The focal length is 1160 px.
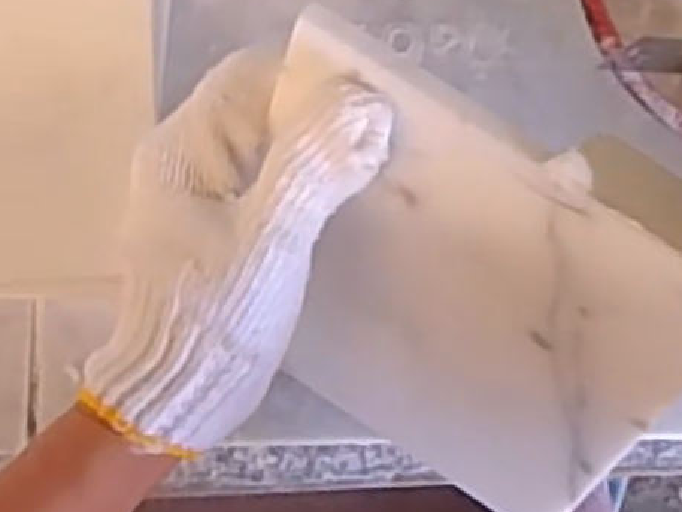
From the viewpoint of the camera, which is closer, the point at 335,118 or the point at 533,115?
the point at 335,118

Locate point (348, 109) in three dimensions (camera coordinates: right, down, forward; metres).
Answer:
(0.002, -0.041, 0.326)

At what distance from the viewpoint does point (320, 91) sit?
33.8 centimetres

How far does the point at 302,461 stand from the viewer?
0.451m

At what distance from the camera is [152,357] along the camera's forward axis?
355 mm

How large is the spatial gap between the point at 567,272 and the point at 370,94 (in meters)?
0.078

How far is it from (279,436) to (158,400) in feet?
0.337

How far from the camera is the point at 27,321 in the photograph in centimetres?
45.1

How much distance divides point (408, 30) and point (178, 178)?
0.518 ft

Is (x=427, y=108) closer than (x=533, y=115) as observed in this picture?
Yes

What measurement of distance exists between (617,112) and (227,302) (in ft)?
0.654

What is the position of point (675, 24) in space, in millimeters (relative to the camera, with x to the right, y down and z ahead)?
(128, -88, 436)

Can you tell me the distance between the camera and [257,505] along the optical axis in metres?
0.571

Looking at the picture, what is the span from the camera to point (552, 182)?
12.63 inches

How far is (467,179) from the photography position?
0.335m

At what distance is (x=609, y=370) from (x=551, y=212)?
5.9cm

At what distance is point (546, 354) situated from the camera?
362 mm

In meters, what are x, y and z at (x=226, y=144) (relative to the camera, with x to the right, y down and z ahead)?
(-0.035, -0.034, 0.355)

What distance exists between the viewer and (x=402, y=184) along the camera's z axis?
0.349 metres

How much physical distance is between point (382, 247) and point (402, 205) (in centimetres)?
2.0
